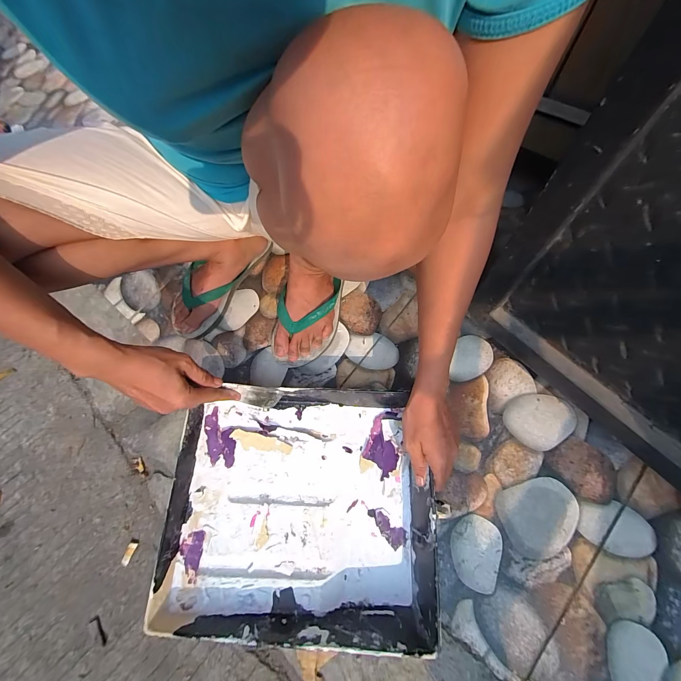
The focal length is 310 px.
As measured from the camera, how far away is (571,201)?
0.882 ft

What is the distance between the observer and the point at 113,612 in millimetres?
416

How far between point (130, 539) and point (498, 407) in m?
0.583

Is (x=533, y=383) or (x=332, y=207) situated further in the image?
(x=533, y=383)

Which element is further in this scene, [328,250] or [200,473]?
[200,473]

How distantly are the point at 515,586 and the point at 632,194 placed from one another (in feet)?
1.511

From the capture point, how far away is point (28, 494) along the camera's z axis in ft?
1.558

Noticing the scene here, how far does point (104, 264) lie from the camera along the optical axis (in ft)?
1.192

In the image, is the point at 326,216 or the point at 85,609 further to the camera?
the point at 85,609

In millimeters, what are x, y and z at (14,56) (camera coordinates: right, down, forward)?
(-1004, -875, 945)

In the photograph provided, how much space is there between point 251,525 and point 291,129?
1.490 ft

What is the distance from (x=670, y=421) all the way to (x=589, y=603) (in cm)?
24.4

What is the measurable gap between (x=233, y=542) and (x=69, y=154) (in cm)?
49.0

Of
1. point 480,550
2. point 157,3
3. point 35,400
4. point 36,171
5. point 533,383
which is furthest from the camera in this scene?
point 35,400

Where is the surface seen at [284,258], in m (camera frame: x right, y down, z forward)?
(-0.107, -0.156, 0.585)

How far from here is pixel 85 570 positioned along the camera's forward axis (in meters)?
0.434

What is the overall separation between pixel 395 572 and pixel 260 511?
199 mm

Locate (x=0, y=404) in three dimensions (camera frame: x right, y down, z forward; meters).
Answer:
(-0.588, 0.111, 0.531)

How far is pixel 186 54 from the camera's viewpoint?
0.166 m

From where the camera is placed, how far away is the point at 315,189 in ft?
0.462

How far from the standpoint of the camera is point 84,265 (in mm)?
345

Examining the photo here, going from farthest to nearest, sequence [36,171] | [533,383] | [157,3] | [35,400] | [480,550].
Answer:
[35,400] > [533,383] > [480,550] > [36,171] > [157,3]

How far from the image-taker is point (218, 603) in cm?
38.4
